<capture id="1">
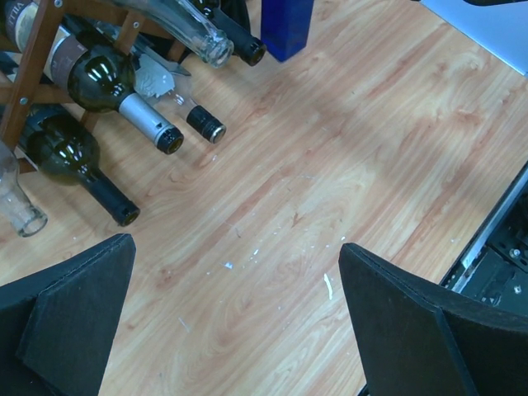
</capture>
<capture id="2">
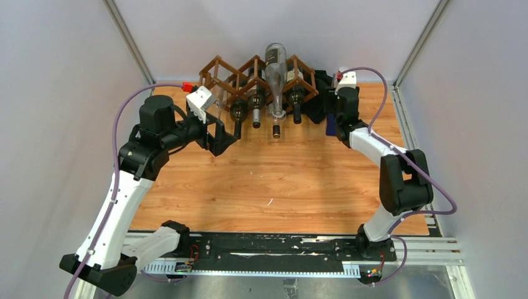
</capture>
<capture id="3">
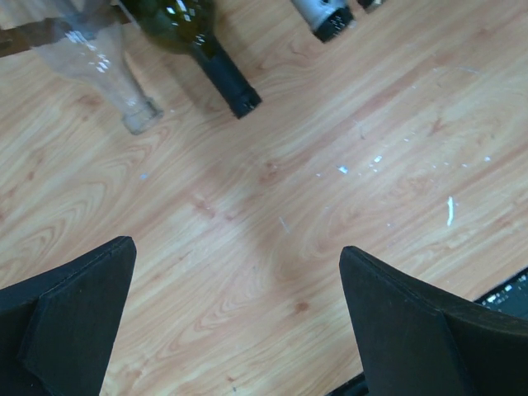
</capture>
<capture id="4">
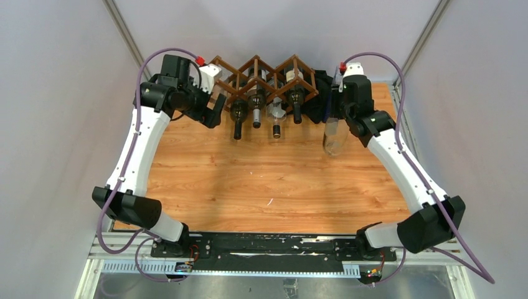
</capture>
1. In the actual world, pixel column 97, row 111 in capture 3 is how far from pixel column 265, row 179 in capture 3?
21.0 centimetres.
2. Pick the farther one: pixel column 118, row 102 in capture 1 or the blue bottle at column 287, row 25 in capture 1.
The blue bottle at column 287, row 25 in capture 1.
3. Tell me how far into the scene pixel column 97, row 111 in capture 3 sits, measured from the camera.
39.8 centimetres.
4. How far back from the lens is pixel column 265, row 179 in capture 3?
41.8 centimetres.
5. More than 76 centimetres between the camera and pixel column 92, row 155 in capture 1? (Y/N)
N.
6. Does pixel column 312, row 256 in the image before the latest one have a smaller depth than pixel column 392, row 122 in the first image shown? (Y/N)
Y.
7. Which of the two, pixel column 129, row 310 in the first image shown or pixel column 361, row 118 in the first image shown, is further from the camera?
Pixel column 361, row 118 in the first image shown.
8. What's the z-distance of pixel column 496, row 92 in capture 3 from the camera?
42.0 centimetres.
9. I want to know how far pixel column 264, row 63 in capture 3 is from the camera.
40.2 centimetres.
